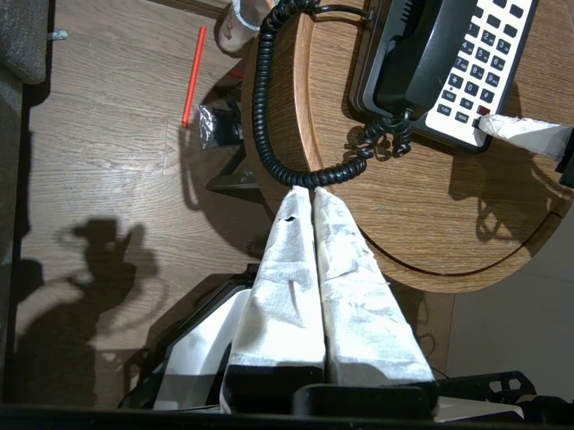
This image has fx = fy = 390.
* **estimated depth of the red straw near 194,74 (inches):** 34.7
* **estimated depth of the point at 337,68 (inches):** 13.5
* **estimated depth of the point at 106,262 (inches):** 32.0
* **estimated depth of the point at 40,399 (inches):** 30.4
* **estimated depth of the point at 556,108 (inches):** 18.1
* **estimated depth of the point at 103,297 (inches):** 32.1
